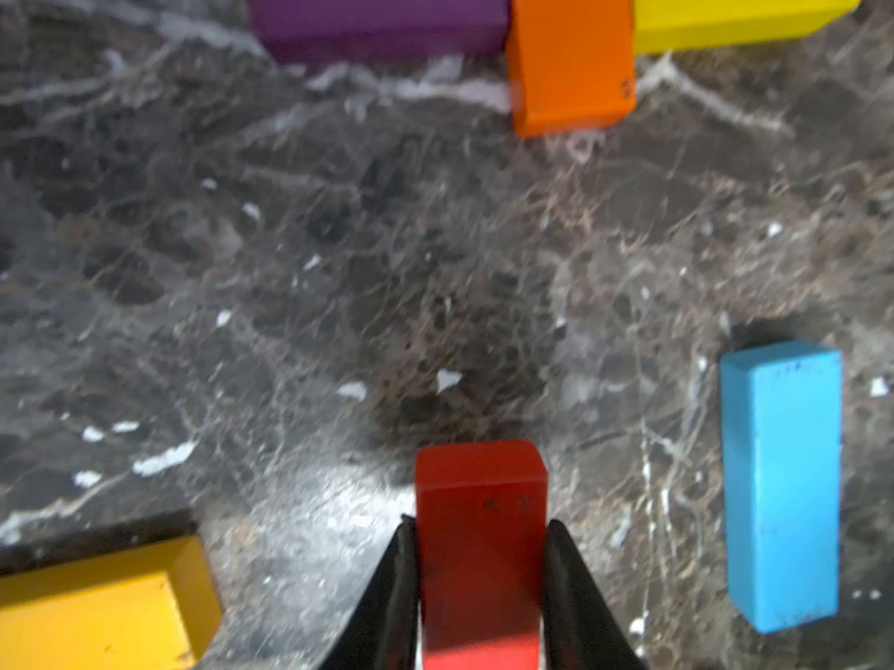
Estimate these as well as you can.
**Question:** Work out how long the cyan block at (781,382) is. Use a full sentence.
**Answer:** Measured along its longest side, the cyan block at (781,382) is about 8.9 cm.

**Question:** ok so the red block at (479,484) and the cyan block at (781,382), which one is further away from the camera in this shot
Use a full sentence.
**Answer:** Comparing the cyan block at (781,382) and the red block at (479,484), the more distant object is the cyan block.

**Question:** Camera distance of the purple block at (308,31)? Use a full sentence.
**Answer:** The purple block at (308,31) is at a depth of 8.6 cm.

